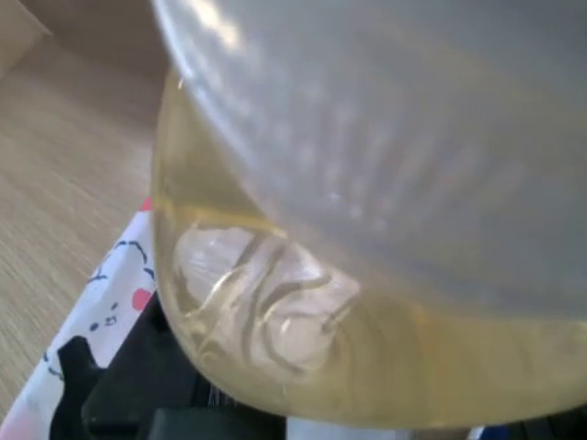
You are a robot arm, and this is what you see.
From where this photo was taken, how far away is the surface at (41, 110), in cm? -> It's about 50.0 cm away.
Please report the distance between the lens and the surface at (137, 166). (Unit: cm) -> Close to 39.7 cm.
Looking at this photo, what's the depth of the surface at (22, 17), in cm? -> I'd estimate 53.5 cm.
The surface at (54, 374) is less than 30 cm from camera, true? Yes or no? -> yes
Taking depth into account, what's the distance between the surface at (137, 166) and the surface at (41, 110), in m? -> Estimated: 0.195 m.
